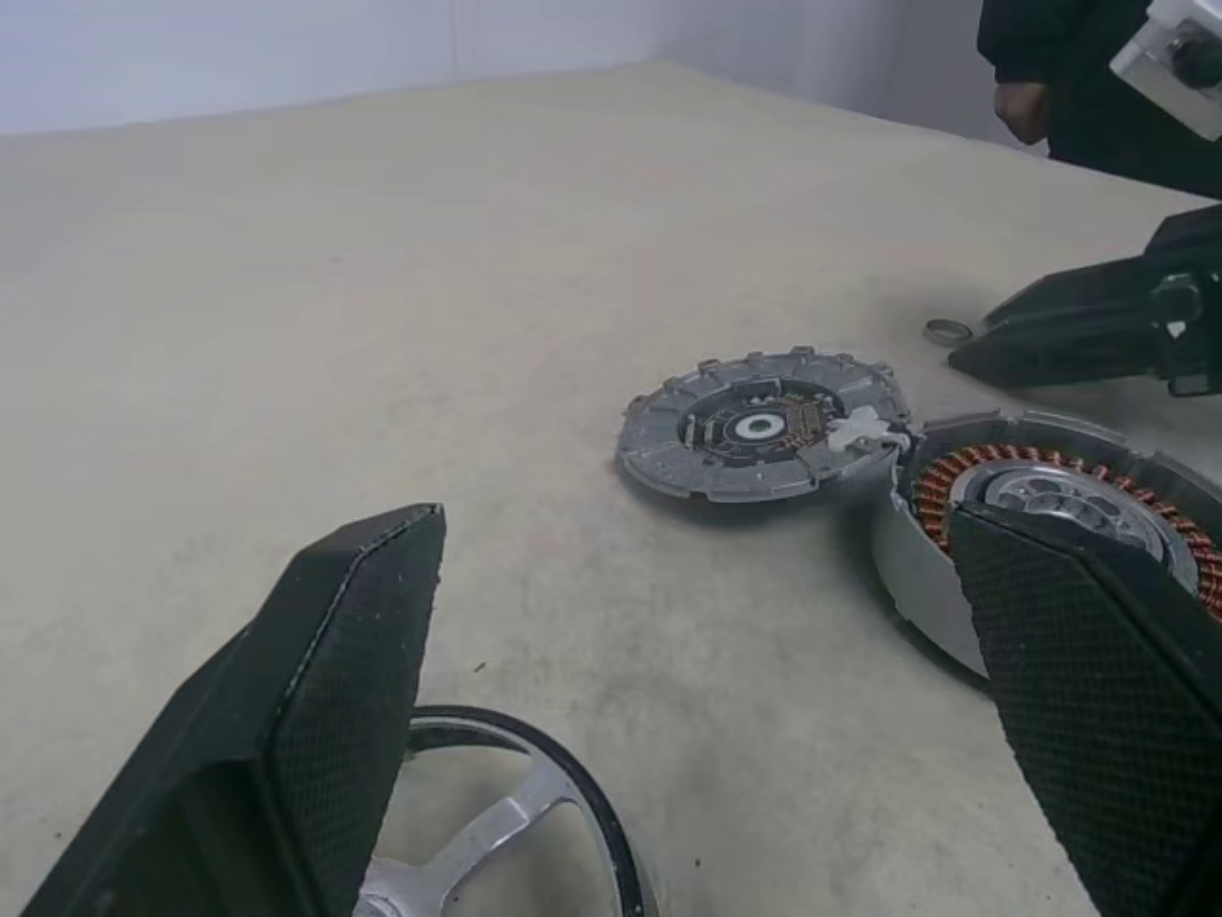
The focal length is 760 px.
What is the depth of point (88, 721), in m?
0.15
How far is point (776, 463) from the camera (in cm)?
19.5
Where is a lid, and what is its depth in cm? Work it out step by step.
Position in the image: (757, 428)
Edge pixels: (619, 450), (904, 403)
Span in pixels = sqrt((904 - 619)^2 + (450 - 403)^2) = 289 px
Real span: about 8.0 cm
Depth = focal length * real span / span in pixels = 760 * 8.0 / 289 = 21.0 cm
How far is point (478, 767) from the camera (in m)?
0.14
